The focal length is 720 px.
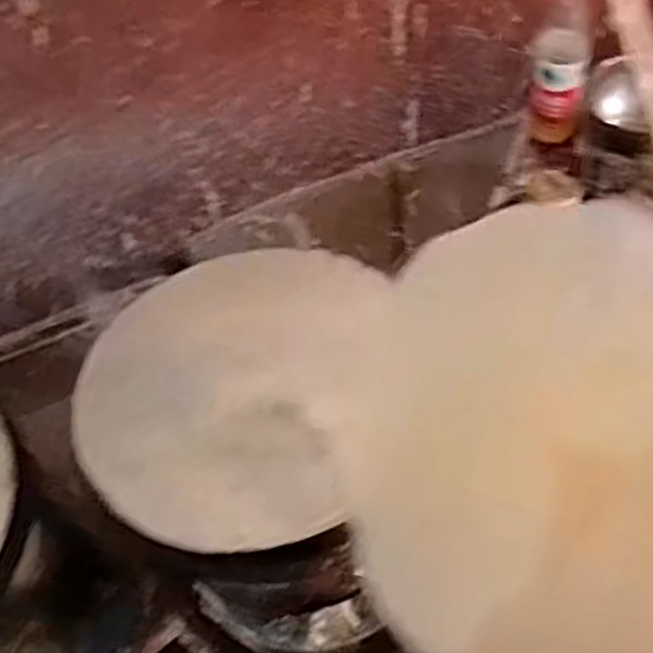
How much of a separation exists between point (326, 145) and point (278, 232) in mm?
160

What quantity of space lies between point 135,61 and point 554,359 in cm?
69.8

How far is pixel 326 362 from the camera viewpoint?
74.4 cm

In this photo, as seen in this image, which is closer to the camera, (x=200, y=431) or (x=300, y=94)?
(x=200, y=431)

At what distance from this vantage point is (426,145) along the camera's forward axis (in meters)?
1.286

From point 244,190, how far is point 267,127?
0.355 ft

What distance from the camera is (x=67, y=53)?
94.9 cm

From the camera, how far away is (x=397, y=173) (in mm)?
1283

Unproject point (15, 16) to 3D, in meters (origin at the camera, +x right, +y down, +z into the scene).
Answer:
(-0.318, -0.315, 0.887)

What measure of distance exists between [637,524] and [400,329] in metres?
0.279

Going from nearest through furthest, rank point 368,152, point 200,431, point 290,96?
1. point 200,431
2. point 290,96
3. point 368,152

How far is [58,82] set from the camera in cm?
97.5

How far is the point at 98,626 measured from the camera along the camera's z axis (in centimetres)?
88.7

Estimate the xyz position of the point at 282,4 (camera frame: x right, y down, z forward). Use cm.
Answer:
(-4.4, -40.0, 102.6)

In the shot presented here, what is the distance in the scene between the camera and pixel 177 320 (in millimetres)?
843

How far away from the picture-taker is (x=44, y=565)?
2.482 feet

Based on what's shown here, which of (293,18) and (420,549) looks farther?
(293,18)

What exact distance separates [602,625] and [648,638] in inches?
1.30

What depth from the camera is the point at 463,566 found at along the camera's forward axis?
1.809ft

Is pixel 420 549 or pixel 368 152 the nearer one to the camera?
pixel 420 549

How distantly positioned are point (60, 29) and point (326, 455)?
1.913ft

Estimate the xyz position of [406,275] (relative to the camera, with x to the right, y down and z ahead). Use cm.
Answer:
(7.6, -4.0, 65.0)

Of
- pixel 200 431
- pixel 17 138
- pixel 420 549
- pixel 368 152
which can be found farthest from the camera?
pixel 368 152
